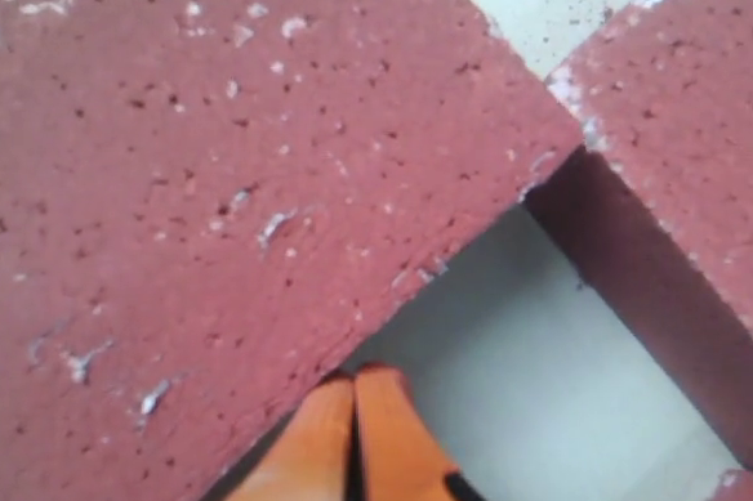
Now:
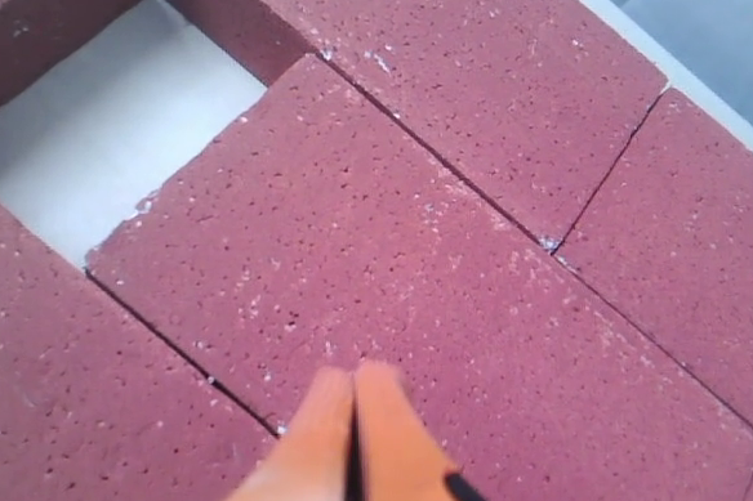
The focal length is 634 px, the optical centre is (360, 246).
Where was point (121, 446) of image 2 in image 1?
out of view
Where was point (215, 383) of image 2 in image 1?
out of view
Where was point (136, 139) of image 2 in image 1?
out of view
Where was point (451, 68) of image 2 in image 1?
out of view
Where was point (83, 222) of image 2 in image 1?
out of view
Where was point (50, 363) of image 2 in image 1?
out of view
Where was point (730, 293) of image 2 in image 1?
out of view
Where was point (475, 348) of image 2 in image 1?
out of view
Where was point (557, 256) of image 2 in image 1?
out of view
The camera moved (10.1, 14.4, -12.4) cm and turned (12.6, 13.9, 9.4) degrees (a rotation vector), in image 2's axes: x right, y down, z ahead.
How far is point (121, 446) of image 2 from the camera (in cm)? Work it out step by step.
In image 1: out of view, so can't triangulate
Estimated depth ≈ 18.9 cm
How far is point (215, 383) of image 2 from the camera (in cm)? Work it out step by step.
In image 1: out of view, so can't triangulate
Estimated depth ≈ 20.4 cm
